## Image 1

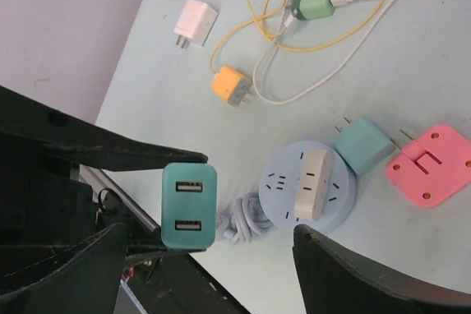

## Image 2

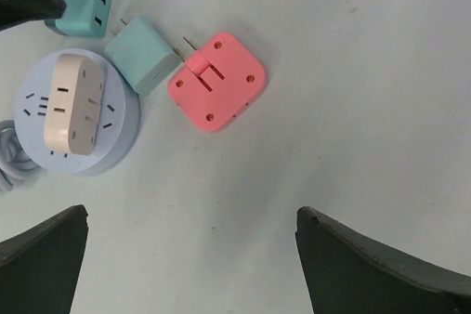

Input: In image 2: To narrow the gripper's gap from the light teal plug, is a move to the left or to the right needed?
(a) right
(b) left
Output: (b) left
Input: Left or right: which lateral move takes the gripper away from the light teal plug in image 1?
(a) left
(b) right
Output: (a) left
